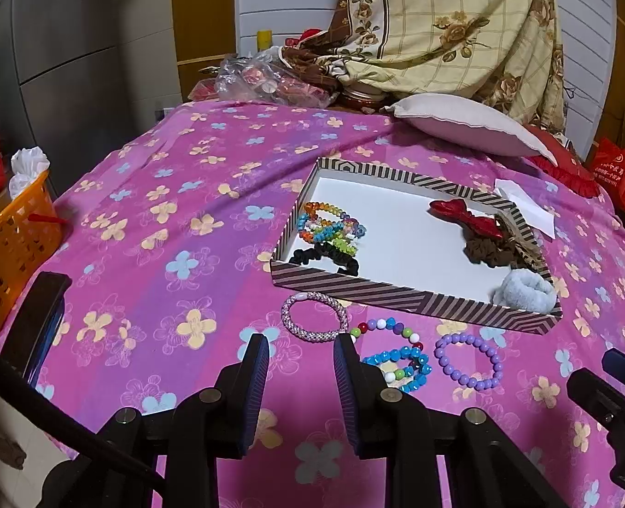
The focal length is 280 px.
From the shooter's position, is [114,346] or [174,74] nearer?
[114,346]

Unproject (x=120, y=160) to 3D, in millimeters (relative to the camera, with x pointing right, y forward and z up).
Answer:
(-434, 513, 220)

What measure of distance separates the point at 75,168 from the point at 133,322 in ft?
3.65

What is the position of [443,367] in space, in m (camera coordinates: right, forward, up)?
(0.121, 0.226, -0.103)

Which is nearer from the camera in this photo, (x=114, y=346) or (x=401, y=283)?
(x=114, y=346)

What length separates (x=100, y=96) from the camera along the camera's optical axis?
0.86 metres

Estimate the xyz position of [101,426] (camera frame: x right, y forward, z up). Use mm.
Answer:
(-187, 162, -150)

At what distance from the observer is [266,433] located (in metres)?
0.18

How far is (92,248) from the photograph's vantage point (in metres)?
0.31

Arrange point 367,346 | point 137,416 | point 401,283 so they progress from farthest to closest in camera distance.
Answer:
point 401,283
point 367,346
point 137,416

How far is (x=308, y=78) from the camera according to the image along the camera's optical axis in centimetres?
81.1

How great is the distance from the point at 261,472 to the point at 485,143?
71.1 centimetres

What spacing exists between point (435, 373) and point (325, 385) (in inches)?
3.96

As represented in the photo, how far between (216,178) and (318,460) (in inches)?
16.59

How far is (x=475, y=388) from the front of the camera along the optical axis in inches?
8.19

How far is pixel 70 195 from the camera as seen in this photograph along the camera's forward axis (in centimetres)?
42.3

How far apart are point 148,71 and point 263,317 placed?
1635mm

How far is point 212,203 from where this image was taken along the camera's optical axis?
1.204 ft

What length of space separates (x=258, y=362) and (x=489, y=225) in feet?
1.22

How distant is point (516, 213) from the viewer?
365 mm

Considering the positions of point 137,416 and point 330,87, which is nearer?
point 137,416

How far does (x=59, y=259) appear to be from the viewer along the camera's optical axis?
0.29 metres

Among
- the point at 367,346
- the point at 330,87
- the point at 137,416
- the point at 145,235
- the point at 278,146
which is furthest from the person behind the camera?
the point at 330,87
